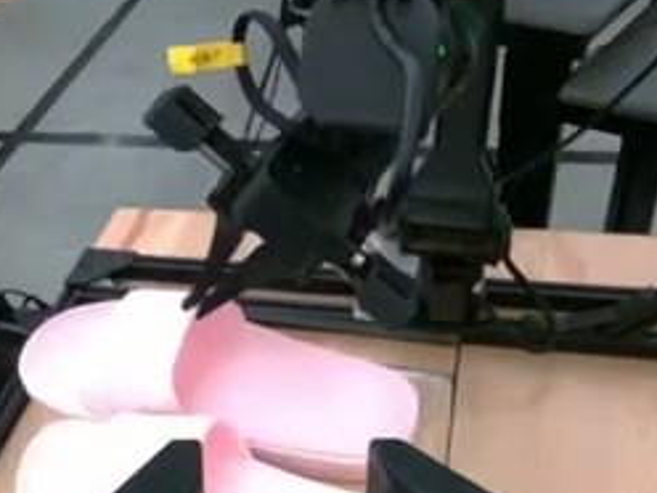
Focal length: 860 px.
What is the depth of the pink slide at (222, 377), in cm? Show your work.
Real span ≈ 25.3 cm
Edge pixels: (34, 332), (415, 424)
Apparent span = √((415 − 34)² + (424 − 332)²) = 392 px
Depth = focal length × real span ÷ apparent span = 860 × 25.3 ÷ 392 = 55.5 cm
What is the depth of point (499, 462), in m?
0.697
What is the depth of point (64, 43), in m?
3.358
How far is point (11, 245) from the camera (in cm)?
238.8
